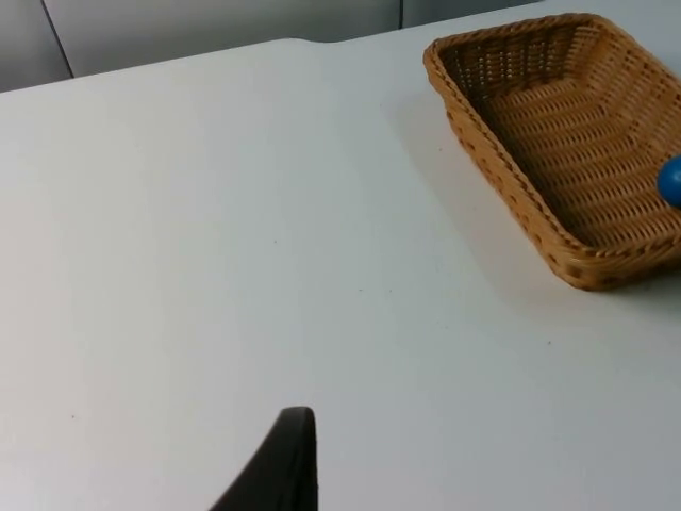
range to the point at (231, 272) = 20.5 inches
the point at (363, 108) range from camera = 26.0 inches
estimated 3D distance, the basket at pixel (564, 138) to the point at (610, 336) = 8.7 inches
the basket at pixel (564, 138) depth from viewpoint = 24.0 inches
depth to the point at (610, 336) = 18.3 inches
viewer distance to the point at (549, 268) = 20.1 inches
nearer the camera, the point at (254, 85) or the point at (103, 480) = the point at (103, 480)
